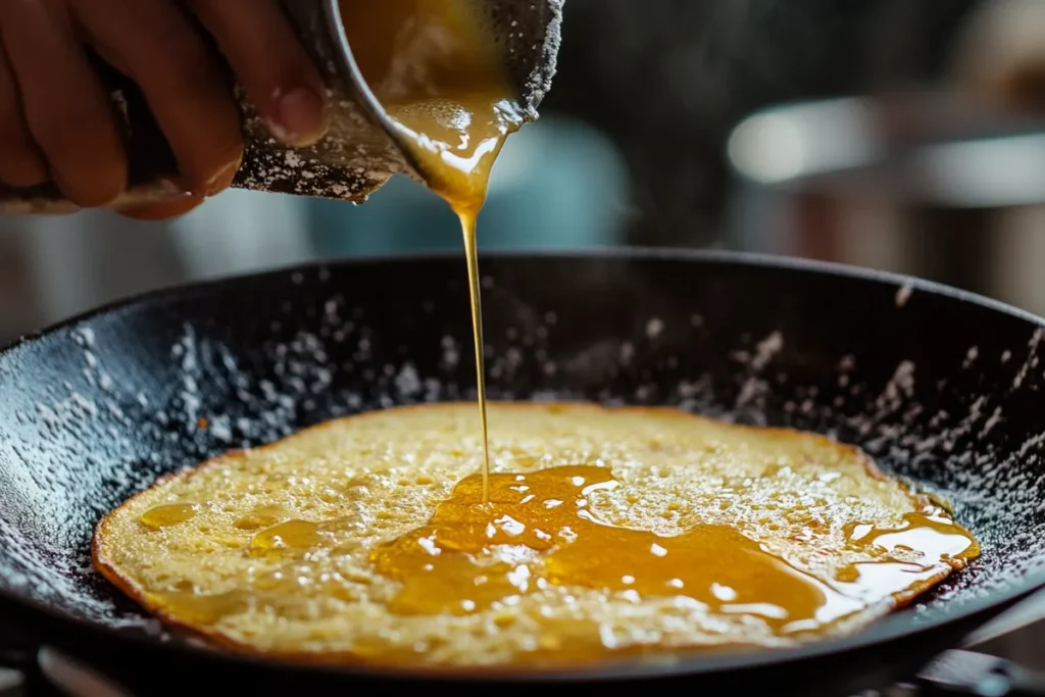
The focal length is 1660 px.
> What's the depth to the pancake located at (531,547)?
36.3 centimeters
